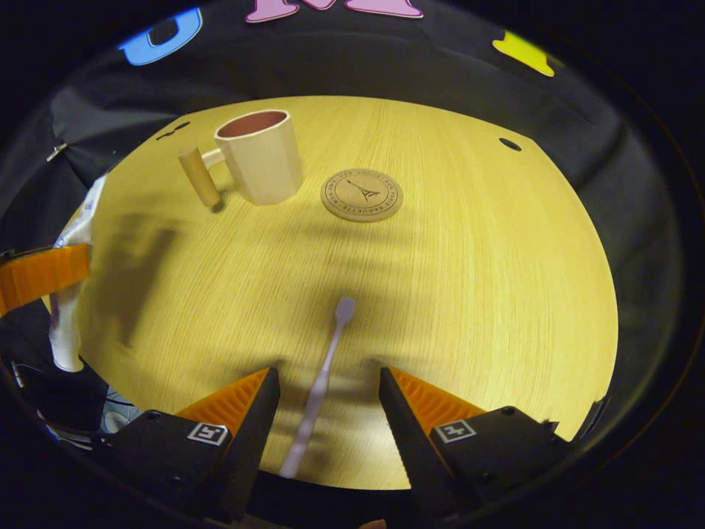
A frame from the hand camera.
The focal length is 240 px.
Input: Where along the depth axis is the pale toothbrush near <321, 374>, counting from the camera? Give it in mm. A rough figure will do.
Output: around 153 mm
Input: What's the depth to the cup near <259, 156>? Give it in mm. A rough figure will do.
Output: around 188 mm
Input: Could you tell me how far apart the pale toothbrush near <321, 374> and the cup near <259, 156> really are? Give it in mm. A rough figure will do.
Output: around 219 mm
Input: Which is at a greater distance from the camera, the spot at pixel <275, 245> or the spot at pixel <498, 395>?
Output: the spot at pixel <275, 245>
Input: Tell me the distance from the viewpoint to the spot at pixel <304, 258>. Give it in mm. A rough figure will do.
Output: around 207 mm
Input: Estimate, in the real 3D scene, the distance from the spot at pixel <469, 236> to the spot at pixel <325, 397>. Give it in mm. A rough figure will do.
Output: around 212 mm
